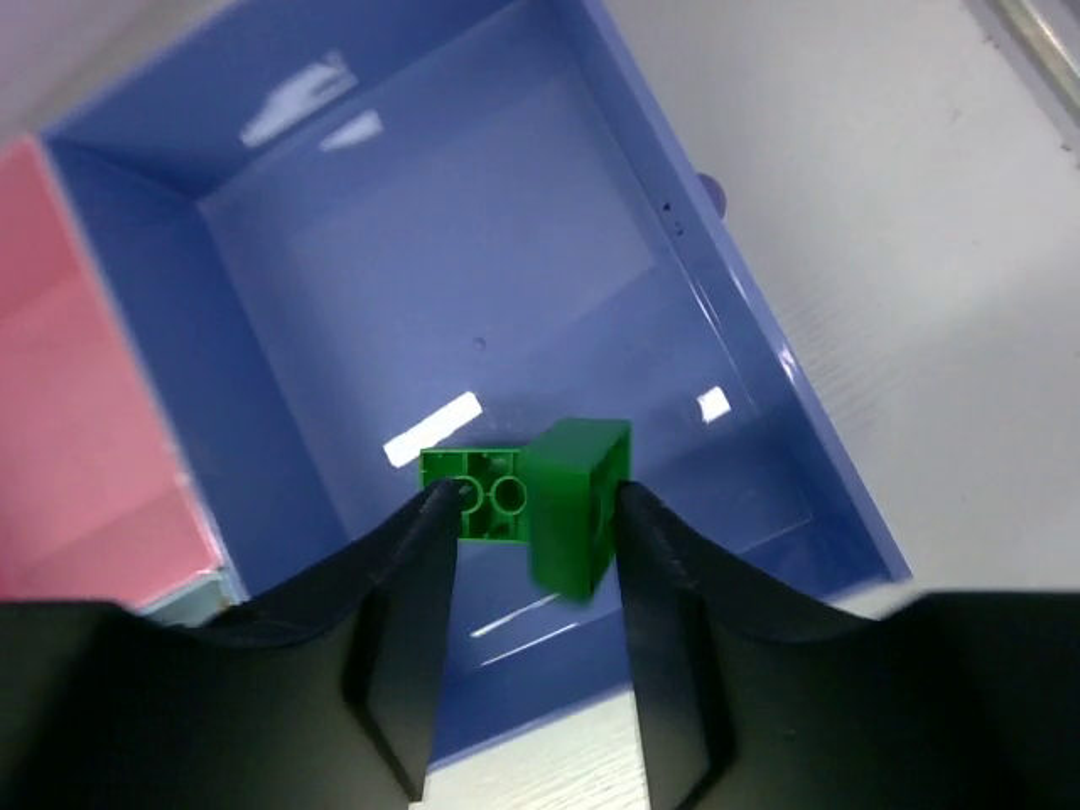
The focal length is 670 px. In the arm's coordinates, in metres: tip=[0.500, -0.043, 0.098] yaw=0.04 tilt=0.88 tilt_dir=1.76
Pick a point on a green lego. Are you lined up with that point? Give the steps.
Green lego: at (574, 490)
Spot straight below the gripper: (534, 495)
Gap right in the image ≈ 0.010 m
Gap up in the image ≈ 0.003 m
Image right, in the arm's axes = (cos(yaw), sin(yaw)) = (cos(0.04), sin(0.04)) = (0.999, 0.040)
Image up, in the arm's axes = (-sin(yaw), cos(yaw)) = (-0.040, 0.999)
Move = gap right × image right + gap up × image up = 0.010 × (0.999, 0.040) + 0.003 × (-0.040, 0.999) = (0.010, 0.003) m
New position = tip + move = (0.500, -0.043) + (0.010, 0.003) = (0.510, -0.040) m
Distance to move = √(0.010² + 0.003²) = 0.010 m
Lined up (within 0.02 m)? 0.010 < 0.02, so yes
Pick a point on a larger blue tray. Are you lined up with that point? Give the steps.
Larger blue tray: at (424, 221)
Spot straight below the gripper: (534, 495)
Gap right in the image ≈ -0.061 m
Gap up in the image ≈ 0.092 m
Image right, in the arm's axes = (cos(yaw), sin(yaw)) = (cos(0.04), sin(0.04)) = (0.999, 0.040)
Image up, in the arm's axes = (-sin(yaw), cos(yaw)) = (-0.040, 0.999)
Move = gap right × image right + gap up × image up = -0.061 × (0.999, 0.040) + 0.092 × (-0.040, 0.999) = (-0.065, 0.089) m
New position = tip + move = (0.500, -0.043) + (-0.065, 0.089) = (0.435, 0.046) m
Distance to move = √((-0.065)² + 0.089²) = 0.110 m
Lined up (within 0.02 m)? 0.110 ≥ 0.02, so no
